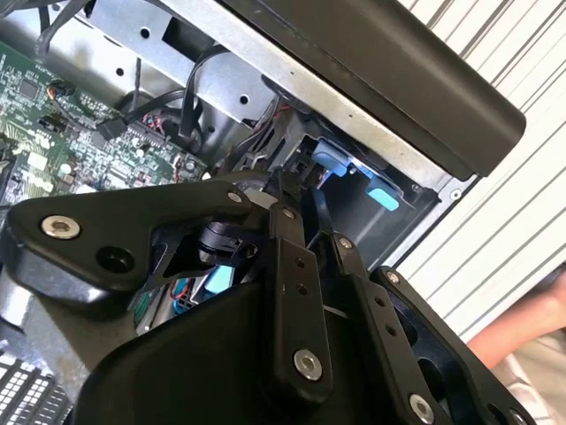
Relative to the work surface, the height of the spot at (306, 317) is 24.6 cm.
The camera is 30.3 cm above the work surface.
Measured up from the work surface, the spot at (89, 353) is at 25.8 cm.
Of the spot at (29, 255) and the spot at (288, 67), the spot at (29, 255) is higher.
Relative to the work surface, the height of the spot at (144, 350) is 25.9 cm.
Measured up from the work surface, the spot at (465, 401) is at 25.3 cm.
